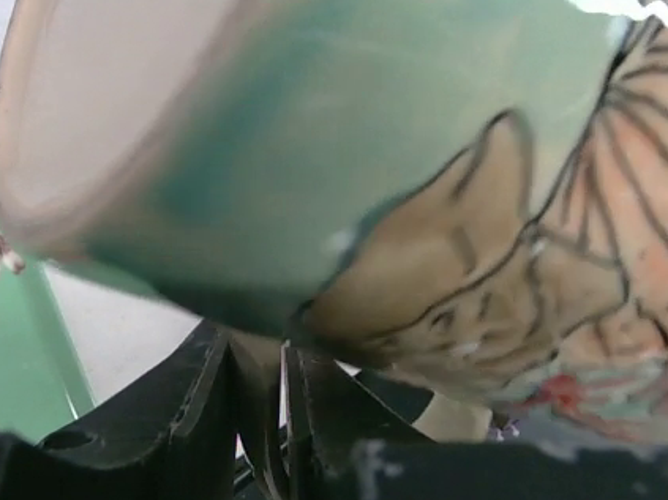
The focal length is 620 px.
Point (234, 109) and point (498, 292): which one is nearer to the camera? point (234, 109)
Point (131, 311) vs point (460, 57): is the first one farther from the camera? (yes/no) Yes.
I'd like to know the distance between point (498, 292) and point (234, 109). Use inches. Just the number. 2.0
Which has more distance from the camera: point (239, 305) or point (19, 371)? point (19, 371)
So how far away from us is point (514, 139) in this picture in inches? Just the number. 3.4
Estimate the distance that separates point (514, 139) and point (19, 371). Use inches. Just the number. 15.8
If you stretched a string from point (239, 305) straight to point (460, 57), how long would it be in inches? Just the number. 2.0
